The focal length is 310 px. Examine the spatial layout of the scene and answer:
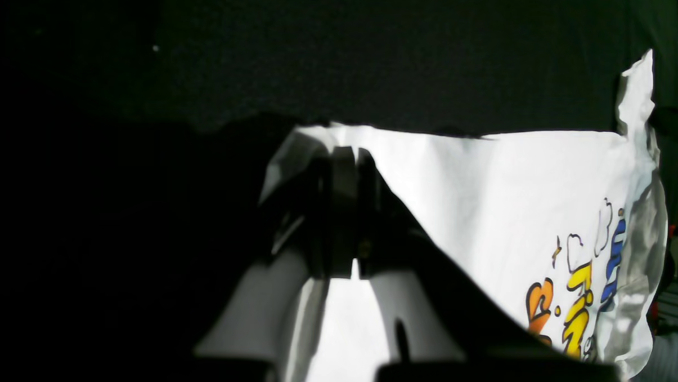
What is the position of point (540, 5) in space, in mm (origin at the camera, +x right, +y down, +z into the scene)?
(139, -127, 207)

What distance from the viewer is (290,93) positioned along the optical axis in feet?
0.37

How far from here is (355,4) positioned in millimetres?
122

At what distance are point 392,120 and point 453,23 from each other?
64mm

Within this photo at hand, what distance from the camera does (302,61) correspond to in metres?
0.11

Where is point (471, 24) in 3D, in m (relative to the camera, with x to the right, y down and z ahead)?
(0.072, -0.090, 0.165)

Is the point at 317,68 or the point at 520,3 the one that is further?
the point at 520,3

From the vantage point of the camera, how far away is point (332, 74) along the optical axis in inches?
4.78

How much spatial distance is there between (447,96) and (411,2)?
49 mm

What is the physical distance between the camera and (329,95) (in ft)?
0.40

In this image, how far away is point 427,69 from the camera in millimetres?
151

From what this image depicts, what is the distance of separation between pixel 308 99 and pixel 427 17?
78 mm

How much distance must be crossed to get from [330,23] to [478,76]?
0.331 ft

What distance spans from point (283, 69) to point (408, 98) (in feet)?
0.21

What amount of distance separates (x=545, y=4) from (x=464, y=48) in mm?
103

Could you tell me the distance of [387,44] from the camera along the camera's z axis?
0.441ft

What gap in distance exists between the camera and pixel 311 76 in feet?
0.39

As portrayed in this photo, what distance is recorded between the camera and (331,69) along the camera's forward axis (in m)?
0.12

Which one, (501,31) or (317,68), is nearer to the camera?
(317,68)

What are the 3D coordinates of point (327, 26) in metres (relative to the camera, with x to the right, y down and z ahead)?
(-0.004, -0.063, 0.117)
